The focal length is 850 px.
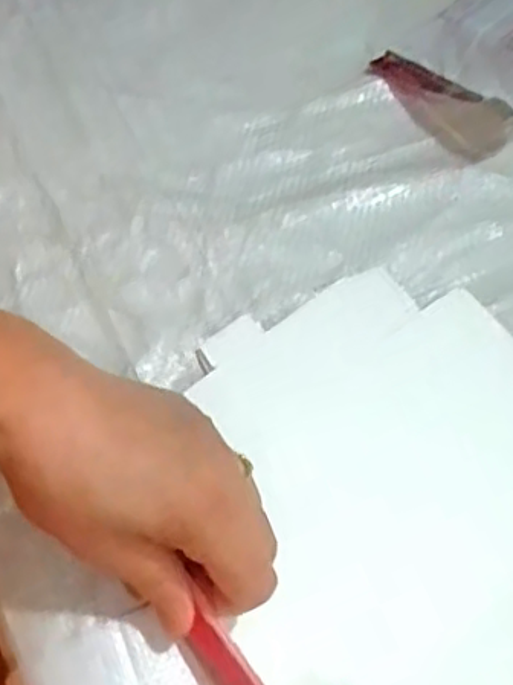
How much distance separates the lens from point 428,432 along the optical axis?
0.436 meters

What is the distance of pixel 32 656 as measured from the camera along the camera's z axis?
14.55 inches

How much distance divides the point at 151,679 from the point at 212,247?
0.711 feet

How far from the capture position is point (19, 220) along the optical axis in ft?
1.496

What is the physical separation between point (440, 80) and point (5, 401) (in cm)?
33.1

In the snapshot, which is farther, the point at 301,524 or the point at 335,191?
the point at 335,191

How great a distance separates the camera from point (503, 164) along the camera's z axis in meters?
0.491

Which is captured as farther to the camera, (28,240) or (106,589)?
(28,240)

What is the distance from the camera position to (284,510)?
43.3cm

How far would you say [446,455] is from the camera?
0.435 m

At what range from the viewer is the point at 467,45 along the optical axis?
19.51 inches

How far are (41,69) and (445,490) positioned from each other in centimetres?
33.3

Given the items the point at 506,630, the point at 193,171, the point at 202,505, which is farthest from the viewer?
the point at 193,171

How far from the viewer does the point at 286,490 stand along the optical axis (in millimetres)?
433

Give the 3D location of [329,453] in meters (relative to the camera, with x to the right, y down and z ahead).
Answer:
(0.036, 0.056, 0.434)

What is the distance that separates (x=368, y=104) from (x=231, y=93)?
83 millimetres

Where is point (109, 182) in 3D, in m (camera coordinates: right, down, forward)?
(-0.082, -0.089, 0.466)

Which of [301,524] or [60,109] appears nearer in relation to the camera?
[301,524]

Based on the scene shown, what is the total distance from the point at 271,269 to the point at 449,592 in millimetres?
185

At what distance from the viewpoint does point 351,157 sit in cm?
49.2

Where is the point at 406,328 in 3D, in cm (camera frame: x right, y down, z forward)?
(7.7, -0.7, 44.2)

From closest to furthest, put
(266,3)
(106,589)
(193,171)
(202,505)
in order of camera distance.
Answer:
1. (202,505)
2. (106,589)
3. (193,171)
4. (266,3)

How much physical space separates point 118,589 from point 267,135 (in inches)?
10.50
